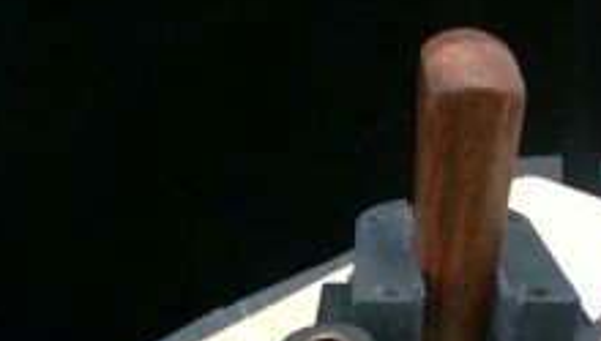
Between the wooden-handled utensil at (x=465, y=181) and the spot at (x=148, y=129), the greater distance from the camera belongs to the spot at (x=148, y=129).
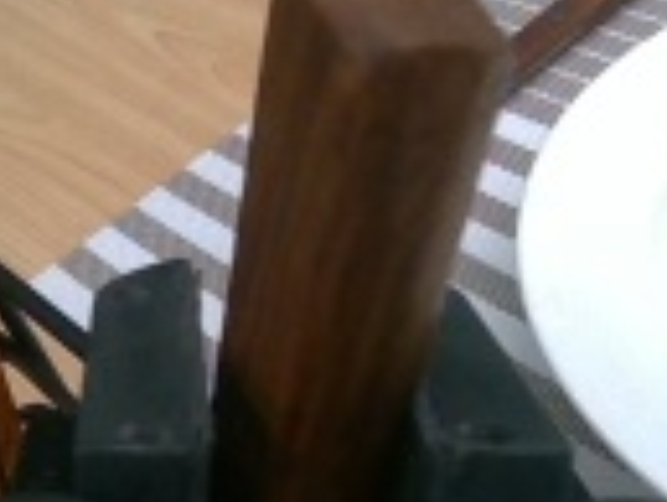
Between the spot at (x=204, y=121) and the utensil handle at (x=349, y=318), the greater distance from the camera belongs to the spot at (x=204, y=121).
